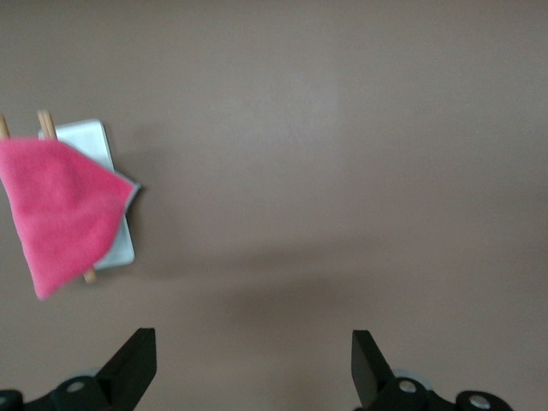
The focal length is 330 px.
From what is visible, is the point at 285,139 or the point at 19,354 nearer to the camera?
the point at 285,139

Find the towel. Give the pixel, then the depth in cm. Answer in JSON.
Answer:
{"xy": [60, 215], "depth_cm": 45.9}

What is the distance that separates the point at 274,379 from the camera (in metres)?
0.596

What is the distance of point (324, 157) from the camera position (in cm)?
54.4

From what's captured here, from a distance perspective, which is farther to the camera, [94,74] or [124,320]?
[124,320]

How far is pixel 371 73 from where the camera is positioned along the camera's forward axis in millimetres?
526

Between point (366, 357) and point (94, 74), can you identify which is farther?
point (94, 74)

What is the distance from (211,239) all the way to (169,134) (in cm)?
18.6

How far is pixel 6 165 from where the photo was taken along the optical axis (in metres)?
0.418

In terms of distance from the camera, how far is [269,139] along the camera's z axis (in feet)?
1.775

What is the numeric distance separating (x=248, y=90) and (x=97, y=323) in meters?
0.482

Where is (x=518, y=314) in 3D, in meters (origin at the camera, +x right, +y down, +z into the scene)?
(0.424, 0.185, 0.577)

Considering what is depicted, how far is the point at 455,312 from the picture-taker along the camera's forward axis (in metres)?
0.578

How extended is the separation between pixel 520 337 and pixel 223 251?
0.546 metres

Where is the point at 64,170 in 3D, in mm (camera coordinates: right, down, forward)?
(-294, -53, 457)

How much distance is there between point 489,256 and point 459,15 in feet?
1.294

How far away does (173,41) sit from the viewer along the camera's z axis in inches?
20.54

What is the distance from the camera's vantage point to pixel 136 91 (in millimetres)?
532
